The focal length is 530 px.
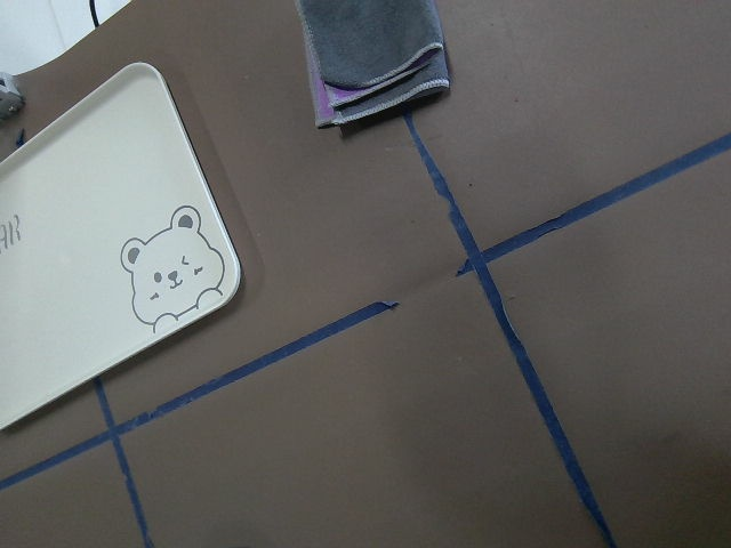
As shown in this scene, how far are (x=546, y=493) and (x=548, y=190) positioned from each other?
22.7cm

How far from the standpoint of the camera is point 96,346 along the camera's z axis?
535 millimetres

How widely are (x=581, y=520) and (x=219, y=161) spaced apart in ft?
1.398

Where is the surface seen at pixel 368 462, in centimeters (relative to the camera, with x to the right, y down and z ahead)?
(0.1, 15.8, 43.6)

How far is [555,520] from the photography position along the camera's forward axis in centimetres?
38.7

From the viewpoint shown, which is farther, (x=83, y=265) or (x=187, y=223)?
(x=83, y=265)

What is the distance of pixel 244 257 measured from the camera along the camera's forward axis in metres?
0.485

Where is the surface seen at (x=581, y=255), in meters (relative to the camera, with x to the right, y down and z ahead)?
(0.159, -0.013, 0.391)

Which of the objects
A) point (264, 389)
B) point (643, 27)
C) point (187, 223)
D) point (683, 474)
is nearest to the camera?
point (683, 474)

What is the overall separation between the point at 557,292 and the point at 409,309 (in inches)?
4.53

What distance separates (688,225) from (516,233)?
11.6cm

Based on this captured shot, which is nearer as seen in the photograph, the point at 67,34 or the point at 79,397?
the point at 79,397

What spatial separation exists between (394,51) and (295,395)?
0.303m

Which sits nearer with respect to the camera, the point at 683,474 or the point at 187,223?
the point at 683,474

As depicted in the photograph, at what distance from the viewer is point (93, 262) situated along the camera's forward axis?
0.543 m

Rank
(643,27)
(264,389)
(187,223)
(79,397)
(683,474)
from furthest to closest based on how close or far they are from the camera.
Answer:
(79,397), (187,223), (264,389), (643,27), (683,474)

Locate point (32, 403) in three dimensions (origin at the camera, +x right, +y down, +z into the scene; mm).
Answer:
(-354, 139, 557)

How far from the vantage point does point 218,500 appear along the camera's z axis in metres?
0.481

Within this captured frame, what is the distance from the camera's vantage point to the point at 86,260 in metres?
0.546

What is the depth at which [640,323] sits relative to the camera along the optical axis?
1.232 ft

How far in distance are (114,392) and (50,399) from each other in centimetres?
7.7

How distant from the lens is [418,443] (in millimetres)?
423

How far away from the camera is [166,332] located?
0.502 m
